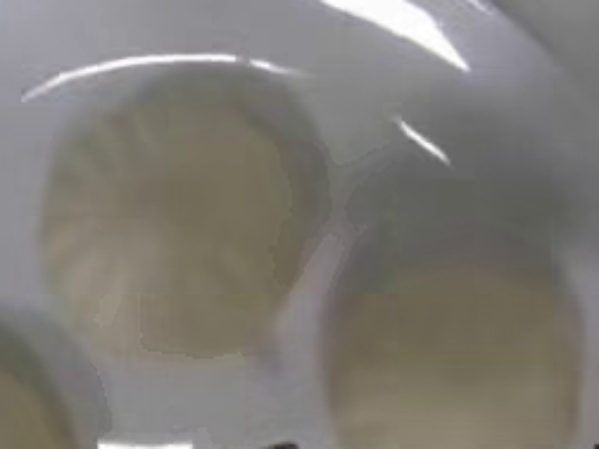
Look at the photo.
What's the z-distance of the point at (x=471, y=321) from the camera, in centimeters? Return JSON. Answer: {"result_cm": 25.6}
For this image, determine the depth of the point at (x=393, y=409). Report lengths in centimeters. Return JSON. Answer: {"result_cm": 25.7}
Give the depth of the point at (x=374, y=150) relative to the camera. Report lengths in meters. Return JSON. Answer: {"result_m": 0.259}
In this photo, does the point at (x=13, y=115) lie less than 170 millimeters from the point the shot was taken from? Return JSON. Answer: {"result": false}
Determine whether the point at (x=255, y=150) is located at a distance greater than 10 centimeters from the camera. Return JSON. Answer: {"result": true}
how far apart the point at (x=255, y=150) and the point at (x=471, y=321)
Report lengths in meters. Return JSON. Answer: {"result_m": 0.091}
